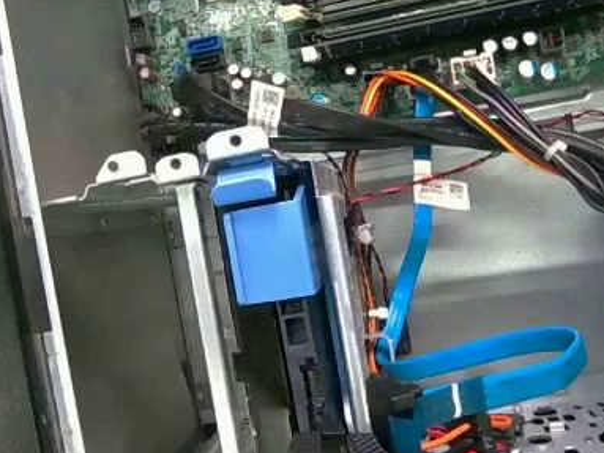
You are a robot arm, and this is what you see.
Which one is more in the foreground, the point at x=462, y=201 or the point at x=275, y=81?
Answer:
point at x=462, y=201
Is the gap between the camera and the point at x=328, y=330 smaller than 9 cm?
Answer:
no
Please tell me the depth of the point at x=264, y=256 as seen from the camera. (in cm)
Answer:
17.2
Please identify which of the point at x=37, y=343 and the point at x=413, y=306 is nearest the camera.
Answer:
point at x=37, y=343
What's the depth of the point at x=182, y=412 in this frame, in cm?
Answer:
30.4
